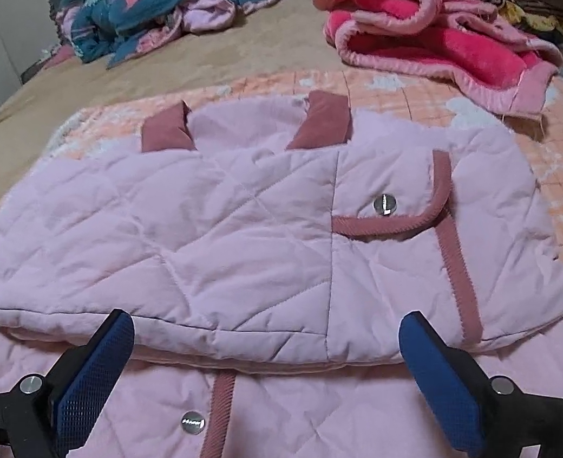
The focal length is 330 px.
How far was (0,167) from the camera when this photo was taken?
543 millimetres

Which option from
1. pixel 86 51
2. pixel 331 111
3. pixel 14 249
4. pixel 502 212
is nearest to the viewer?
pixel 502 212

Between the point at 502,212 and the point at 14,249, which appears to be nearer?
the point at 502,212

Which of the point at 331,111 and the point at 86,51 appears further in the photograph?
the point at 86,51

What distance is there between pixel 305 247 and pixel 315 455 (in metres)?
0.115

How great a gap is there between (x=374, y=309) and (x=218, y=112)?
0.300 metres

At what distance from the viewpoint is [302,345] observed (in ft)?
0.509

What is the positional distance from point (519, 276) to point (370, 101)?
1.083 ft

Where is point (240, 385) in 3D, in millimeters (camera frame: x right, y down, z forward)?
(-23, 89, 174)

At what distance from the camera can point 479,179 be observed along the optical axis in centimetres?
21.3

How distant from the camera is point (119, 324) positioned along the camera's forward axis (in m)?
0.097

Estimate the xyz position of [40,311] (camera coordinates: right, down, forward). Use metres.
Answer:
(-0.156, 0.055, 0.171)

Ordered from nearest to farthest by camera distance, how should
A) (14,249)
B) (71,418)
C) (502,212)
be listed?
1. (71,418)
2. (502,212)
3. (14,249)

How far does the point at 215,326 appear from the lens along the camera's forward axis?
0.528ft

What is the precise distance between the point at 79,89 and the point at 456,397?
3.470 ft

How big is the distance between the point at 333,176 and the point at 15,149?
781 mm

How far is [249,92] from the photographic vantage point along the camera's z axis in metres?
0.475

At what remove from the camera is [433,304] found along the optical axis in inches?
5.74

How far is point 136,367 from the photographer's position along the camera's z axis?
0.616 ft

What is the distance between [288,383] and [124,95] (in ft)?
2.237

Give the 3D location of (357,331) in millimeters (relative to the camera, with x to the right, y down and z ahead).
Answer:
(36, 49, 151)

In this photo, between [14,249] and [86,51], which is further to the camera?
[86,51]

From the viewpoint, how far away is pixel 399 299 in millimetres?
155
